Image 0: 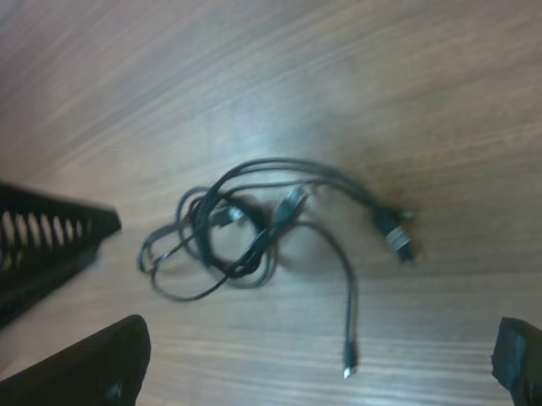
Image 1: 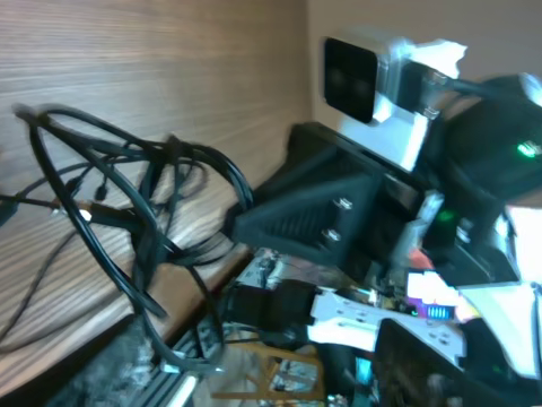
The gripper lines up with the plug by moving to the left.
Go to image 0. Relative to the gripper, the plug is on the right.
